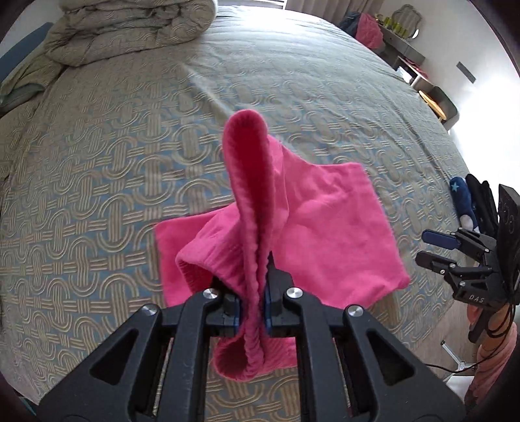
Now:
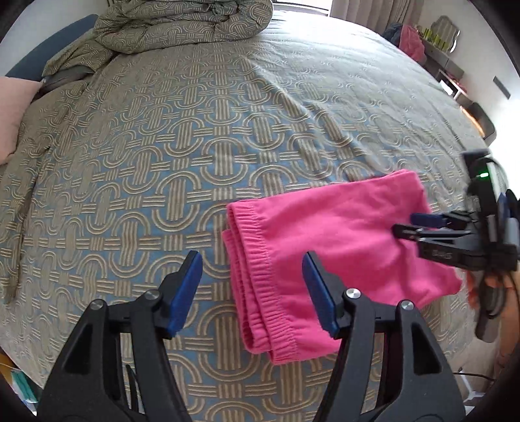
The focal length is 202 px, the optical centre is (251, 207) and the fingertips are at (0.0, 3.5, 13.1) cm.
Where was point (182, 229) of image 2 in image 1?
[122, 250]
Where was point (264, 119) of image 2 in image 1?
[192, 131]
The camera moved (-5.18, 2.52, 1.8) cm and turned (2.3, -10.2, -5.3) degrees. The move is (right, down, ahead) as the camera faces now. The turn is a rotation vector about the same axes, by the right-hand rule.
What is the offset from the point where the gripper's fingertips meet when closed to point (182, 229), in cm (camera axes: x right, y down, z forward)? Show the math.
In image 1: (122, 250)
Lens distortion: too large to triangulate
Depth by eye ≈ 22.9 cm
Right of the camera ≈ -8.2 cm
Down from the camera ≈ 2.7 cm
From the fingertips = (right, down, depth) - fingertips = (-8.2, 2.7, 22.9) - (0.0, 3.5, 13.1) = (-8.2, -0.8, 9.8) cm
Between the fingers? no
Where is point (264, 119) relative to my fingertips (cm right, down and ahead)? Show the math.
In image 1: (192, 131)
Lens distortion: too large to triangulate
Depth by eye ≈ 31.4 cm
Right of the camera ≈ 2.1 cm
Down from the camera ≈ -14.6 cm
From the fingertips = (right, down, depth) - fingertips = (2.1, -14.6, 31.4) - (0.0, 3.5, 13.1) = (2.1, -18.1, 18.3) cm
Between the fingers? no
